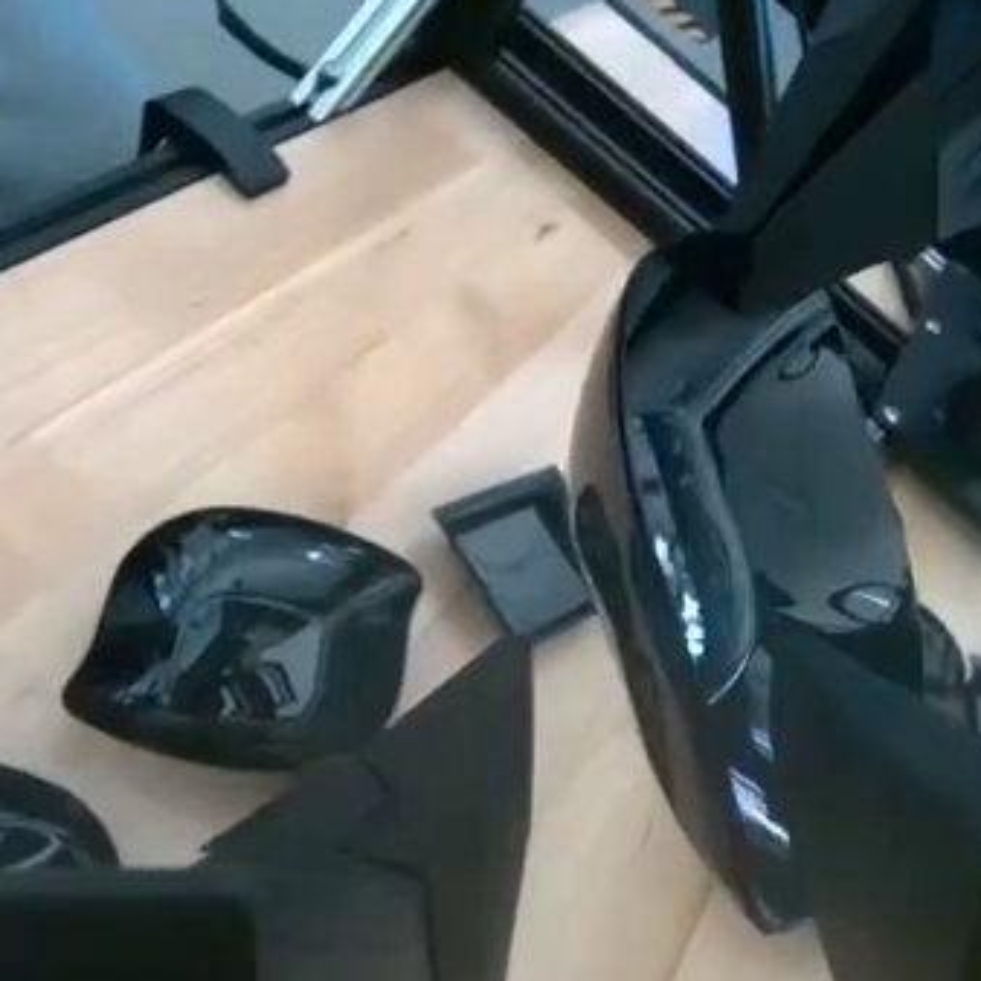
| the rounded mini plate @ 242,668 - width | 4 inches. |
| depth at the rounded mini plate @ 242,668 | 11 inches. |
